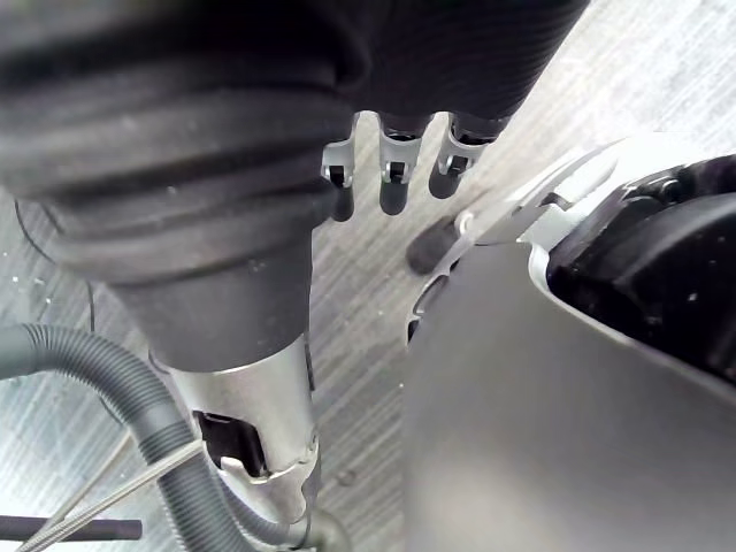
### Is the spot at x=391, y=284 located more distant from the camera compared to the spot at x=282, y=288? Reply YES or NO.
YES

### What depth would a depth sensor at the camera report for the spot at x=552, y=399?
about 85 millimetres

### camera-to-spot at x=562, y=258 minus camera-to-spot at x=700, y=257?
about 34 millimetres

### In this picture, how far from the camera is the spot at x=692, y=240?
about 83 millimetres

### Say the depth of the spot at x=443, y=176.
about 191 millimetres

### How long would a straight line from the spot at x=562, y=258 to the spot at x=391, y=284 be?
about 498 millimetres

